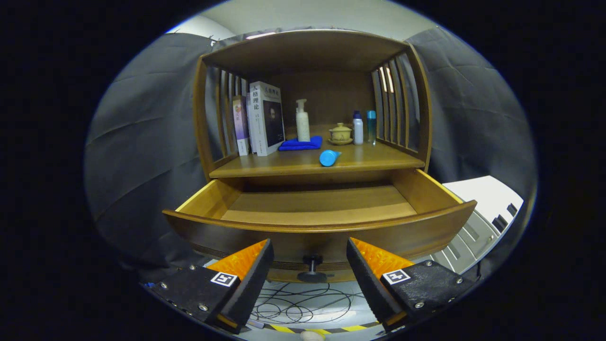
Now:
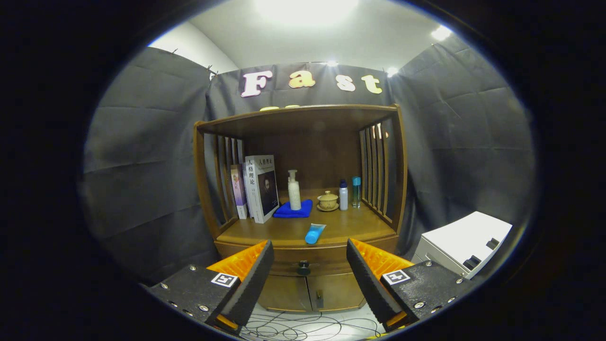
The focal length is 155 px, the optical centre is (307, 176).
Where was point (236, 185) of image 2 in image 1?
[237, 117]
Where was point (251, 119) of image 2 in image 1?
[256, 44]
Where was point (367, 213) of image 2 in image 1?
[385, 148]
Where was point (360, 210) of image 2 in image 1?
[376, 146]
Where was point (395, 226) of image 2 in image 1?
[423, 156]
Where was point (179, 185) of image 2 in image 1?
[177, 139]
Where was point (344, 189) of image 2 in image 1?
[359, 120]
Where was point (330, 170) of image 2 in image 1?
[341, 107]
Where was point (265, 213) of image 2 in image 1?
[269, 144]
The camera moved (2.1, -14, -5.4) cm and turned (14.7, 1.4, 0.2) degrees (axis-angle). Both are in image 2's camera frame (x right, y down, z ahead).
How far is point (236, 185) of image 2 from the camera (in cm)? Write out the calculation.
Match in image 1: (237, 117)
Lens distortion: too large to triangulate
Depth by eye ≈ 52.8 cm
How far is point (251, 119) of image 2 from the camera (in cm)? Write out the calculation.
Match in image 1: (256, 44)
Lens distortion: too large to triangulate
Depth by eye ≈ 35.4 cm
